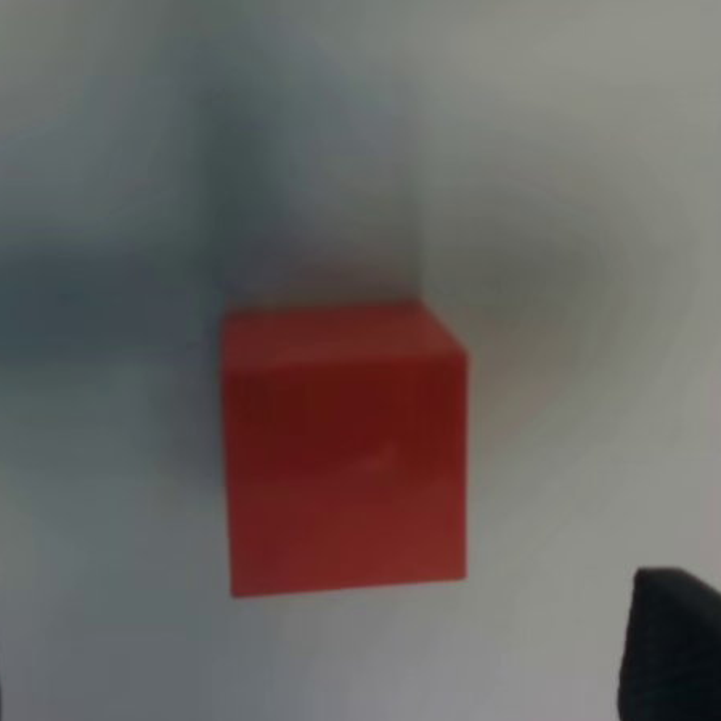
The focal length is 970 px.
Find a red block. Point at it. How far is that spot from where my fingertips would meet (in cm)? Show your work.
Where the fingertips would meet: at (324, 601), depth: about 12.4 cm
Red block: at (344, 397), depth: about 15.2 cm
Ahead = object depth - fingertip depth = 15.2 - 12.4 = 2.8 cm
Right of the fingertips: about 0.4 cm
Down from the fingertips: about -2.5 cm
Straight-line distance = sqrt(ahead^2 + right^2 + down^2) = sqrt(2.8^2 + 0.4^2 + (-2.5)^2) = 3.8 cm
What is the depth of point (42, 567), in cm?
20.1
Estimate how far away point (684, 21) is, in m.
0.178
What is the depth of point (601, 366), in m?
0.195
